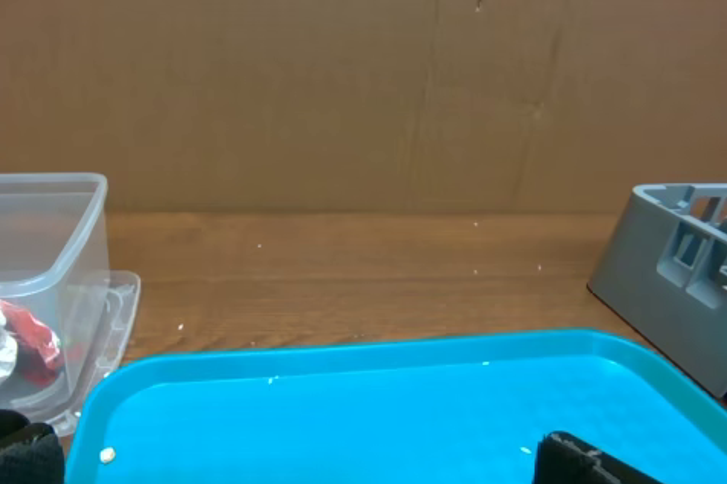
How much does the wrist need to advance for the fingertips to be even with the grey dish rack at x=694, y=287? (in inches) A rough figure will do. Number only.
10
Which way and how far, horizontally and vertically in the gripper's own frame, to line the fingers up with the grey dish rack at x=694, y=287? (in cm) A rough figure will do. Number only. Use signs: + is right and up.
[+30, -10]
